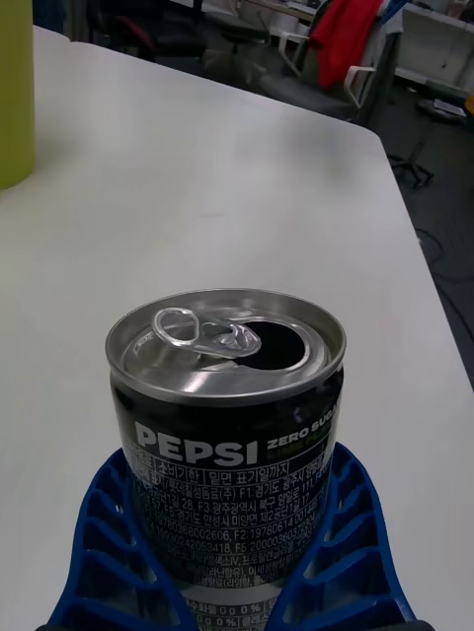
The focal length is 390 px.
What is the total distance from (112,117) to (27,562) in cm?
51.6

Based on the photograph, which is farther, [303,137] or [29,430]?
[303,137]

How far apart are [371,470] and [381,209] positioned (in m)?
0.380

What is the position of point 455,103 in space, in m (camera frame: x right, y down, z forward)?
(1.534, -1.501, 2.682)

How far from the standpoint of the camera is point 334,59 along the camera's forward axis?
2.239 meters

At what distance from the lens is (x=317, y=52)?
2.368 meters

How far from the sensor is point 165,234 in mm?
364

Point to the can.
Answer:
(227, 395)

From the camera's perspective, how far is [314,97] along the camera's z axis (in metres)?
2.339

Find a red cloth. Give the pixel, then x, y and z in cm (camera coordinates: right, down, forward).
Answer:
(341,40), at (60.1, -158.2, 219.3)

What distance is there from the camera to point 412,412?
0.282 meters

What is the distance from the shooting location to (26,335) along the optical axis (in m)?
0.252

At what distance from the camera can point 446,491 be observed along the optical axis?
243 mm

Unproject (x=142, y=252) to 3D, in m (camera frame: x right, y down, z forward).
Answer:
(-0.081, -0.056, 0.337)

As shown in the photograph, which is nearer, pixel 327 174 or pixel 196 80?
pixel 327 174

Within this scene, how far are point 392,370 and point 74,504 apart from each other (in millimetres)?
242

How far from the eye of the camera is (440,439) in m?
0.272

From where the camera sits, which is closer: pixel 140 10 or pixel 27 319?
pixel 27 319

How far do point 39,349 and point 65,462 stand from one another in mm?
80
